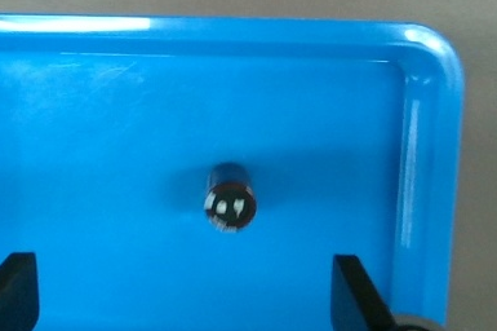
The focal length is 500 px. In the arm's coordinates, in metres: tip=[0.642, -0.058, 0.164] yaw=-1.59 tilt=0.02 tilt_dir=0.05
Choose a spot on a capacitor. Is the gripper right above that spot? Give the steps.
Capacitor: at (230, 199)
Where the gripper would land: (201, 168)
Gap right in the image ~ 0.018 m
Gap up in the image ~ -0.009 m
Image right, in the arm's axes = (cos(yaw), sin(yaw)) = (cos(-1.59), sin(-1.59)) = (-0.019, -1.000)
Image up, in the arm's axes = (-sin(yaw), cos(yaw)) = (1.000, -0.019)
Move = gap right * image right + gap up * image up = 0.018 * (-0.019, -1.000) + (-0.009) * (1.000, -0.019) = (-0.009, -0.018) m
Goal = tip + move = (0.642, -0.058) + (-0.009, -0.018) = (0.633, -0.076) m
Length of the move = sqrt((-0.009)**2 + (-0.018)**2) = 0.02012 m
Lined up (within 0.02 m)? 0.02012 >= 0.02, so no
